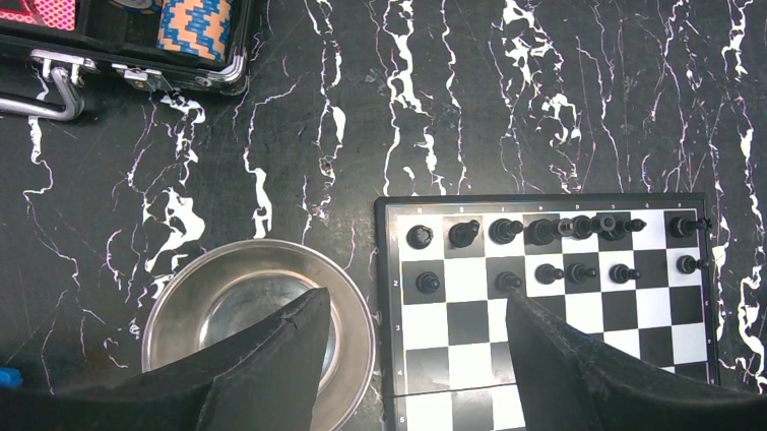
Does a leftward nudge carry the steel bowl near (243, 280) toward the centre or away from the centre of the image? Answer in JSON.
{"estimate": "away from the centre"}

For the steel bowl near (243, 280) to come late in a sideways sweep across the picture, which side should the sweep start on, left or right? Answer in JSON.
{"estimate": "right"}

